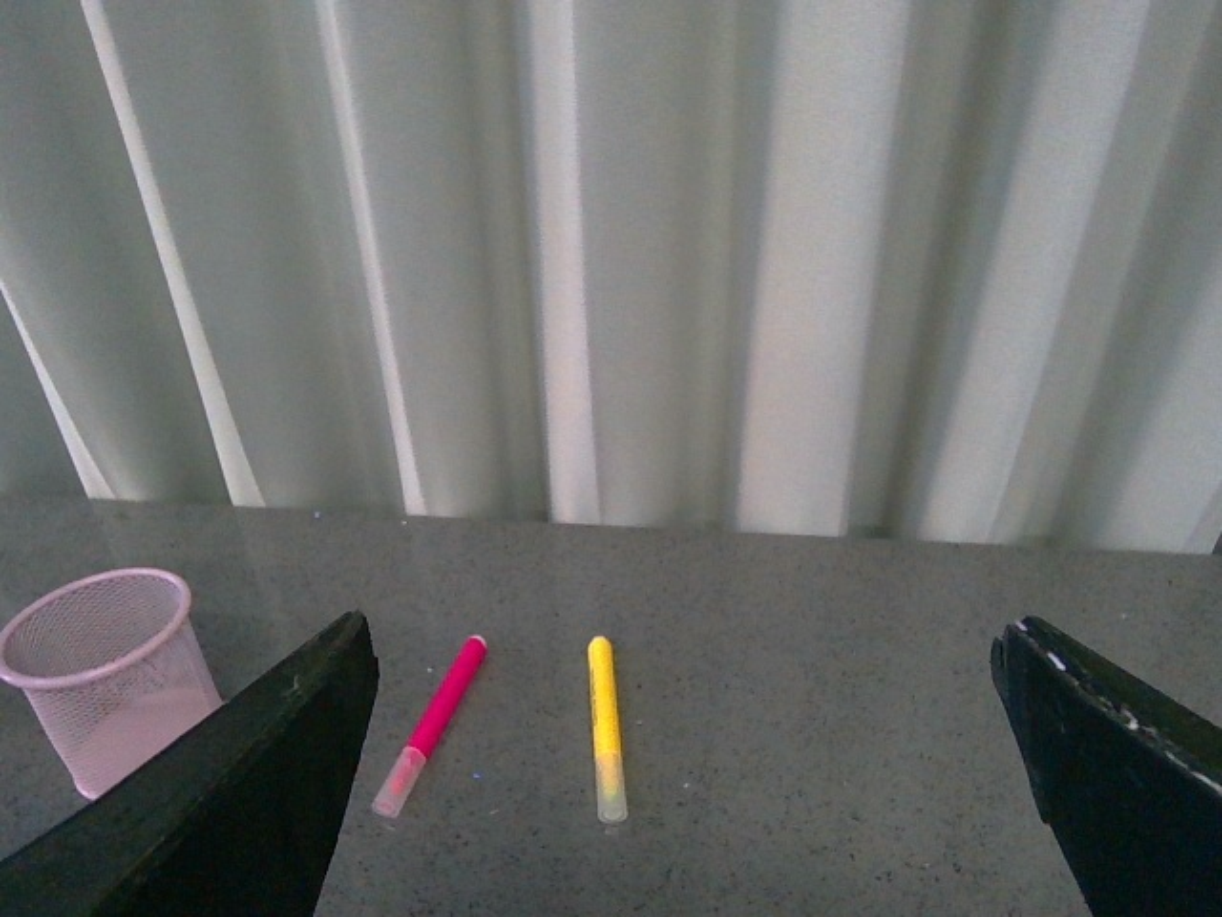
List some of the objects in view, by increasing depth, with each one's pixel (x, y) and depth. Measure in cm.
1. pink mesh cup: [111, 665], 36.2 cm
2. pink marker: [407, 767], 42.4 cm
3. yellow marker: [606, 734], 43.4 cm

